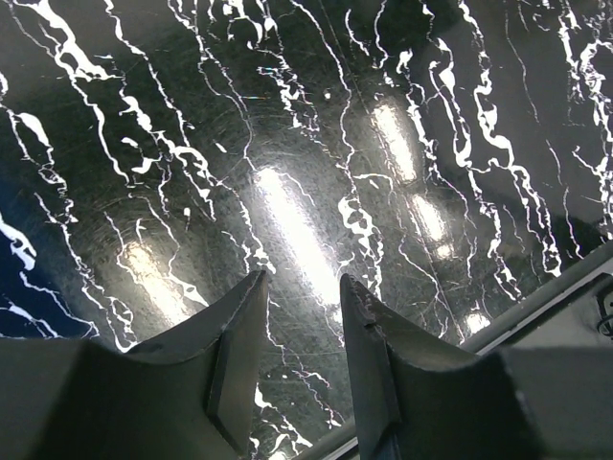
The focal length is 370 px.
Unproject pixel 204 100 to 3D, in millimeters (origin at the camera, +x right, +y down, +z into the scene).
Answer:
(-83, -107, 298)

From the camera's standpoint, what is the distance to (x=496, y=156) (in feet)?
1.242

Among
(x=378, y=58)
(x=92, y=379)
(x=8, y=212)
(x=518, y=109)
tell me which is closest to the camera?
(x=92, y=379)

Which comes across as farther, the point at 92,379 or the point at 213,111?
the point at 213,111

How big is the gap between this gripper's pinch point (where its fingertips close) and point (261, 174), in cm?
18.6

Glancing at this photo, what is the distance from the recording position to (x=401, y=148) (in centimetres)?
34.9

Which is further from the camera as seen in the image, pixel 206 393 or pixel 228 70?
pixel 228 70

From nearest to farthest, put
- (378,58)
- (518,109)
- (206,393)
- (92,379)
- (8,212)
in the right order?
1. (92,379)
2. (206,393)
3. (8,212)
4. (378,58)
5. (518,109)

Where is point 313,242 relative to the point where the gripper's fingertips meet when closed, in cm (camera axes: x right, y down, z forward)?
(0.7, -1.1, 19.0)

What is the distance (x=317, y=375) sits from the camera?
1.178ft

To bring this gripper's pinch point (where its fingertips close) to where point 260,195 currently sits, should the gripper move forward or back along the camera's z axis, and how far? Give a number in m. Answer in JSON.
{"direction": "forward", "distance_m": 0.171}

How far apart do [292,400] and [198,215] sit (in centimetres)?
19.6

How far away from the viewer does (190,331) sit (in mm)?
84

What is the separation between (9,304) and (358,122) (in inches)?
12.51

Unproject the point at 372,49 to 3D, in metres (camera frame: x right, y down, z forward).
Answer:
(0.057, -0.163, 0.328)

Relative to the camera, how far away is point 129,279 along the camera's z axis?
302mm

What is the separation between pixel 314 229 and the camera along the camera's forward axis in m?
0.338

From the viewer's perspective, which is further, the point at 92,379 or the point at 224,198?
the point at 224,198

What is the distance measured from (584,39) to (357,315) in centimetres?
45.7

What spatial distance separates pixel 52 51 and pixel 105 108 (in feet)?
0.165

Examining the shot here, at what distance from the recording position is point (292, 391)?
1.163 feet

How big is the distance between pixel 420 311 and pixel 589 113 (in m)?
0.286

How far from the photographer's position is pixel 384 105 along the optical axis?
33.9 centimetres

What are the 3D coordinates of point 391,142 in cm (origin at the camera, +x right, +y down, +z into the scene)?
(7.7, -8.4, 34.5)

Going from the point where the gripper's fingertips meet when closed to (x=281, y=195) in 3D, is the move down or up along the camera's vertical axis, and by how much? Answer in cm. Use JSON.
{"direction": "up", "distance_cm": 5.2}

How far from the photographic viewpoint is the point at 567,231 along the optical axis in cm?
41.8

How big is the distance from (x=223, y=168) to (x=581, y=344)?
0.461m
